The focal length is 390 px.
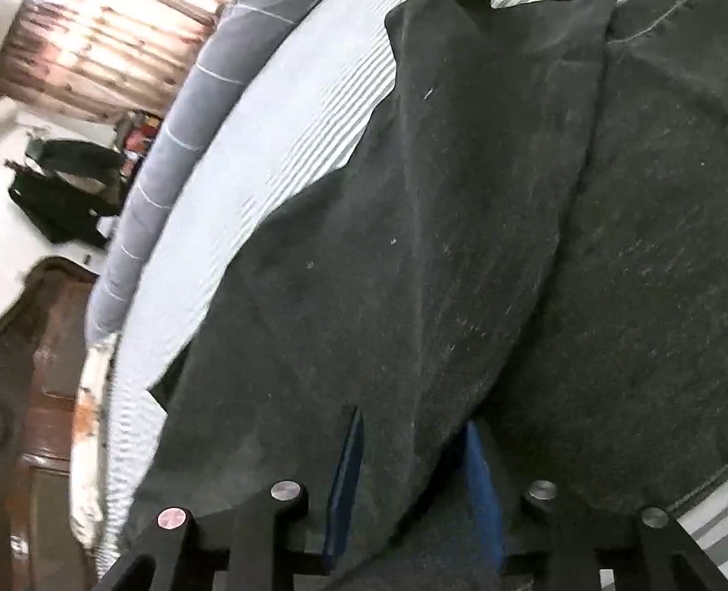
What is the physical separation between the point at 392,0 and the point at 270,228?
334 millimetres

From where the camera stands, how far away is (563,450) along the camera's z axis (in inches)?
3.60

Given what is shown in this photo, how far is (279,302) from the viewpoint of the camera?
0.208 metres

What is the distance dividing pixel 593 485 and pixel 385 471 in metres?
0.073

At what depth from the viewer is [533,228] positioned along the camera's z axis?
11.5 centimetres

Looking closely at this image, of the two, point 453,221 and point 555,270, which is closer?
point 555,270

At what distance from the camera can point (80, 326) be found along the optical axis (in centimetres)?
148.9

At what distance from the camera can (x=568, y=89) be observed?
0.121m

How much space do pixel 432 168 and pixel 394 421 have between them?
95 mm

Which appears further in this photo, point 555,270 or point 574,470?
point 555,270

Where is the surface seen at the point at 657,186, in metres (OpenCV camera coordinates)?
(0.089, -0.035, 0.090)

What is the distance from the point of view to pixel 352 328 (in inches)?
6.58

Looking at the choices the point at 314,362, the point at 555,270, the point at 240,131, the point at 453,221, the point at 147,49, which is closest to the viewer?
the point at 555,270

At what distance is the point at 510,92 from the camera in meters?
0.137

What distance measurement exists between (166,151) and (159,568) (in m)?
1.110

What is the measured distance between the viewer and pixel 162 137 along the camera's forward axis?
3.030 ft

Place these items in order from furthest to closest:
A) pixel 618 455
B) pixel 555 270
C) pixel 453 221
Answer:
pixel 453 221
pixel 555 270
pixel 618 455

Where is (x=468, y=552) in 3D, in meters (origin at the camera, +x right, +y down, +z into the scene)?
(0.031, 0.080, 0.097)

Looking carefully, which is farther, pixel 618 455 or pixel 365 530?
pixel 365 530

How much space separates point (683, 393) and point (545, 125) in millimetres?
106

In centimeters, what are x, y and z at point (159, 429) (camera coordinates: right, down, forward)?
(-25.3, 15.7, 39.9)

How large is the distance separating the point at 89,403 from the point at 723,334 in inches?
49.26

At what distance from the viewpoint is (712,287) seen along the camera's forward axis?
2.84 inches
